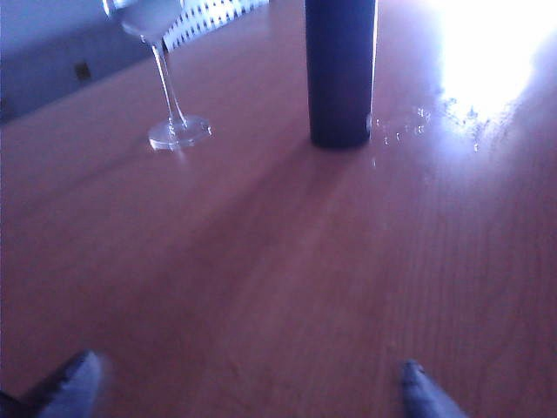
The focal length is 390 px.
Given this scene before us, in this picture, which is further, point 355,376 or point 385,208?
point 385,208

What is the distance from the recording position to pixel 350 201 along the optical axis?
328mm

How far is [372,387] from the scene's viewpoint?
0.657 feet

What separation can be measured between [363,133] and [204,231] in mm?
189

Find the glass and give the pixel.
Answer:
(164,70)

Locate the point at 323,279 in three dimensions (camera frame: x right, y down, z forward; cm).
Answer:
(2.6, 4.8, 26.2)

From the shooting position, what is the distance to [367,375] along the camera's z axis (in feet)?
0.674

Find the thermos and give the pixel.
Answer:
[341,70]

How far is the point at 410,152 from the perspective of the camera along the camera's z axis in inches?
14.81

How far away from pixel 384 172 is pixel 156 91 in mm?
421

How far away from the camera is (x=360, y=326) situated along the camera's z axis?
22.9 cm

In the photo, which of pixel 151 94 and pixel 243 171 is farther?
pixel 151 94

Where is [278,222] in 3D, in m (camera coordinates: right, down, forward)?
(-0.004, 0.012, 0.318)

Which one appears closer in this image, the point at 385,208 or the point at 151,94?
the point at 385,208

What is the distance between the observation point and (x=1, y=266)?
0.321 m

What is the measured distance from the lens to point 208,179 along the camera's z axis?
0.388 m

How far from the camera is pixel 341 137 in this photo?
1.299ft

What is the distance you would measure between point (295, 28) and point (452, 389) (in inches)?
31.16

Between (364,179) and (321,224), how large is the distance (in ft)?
0.229
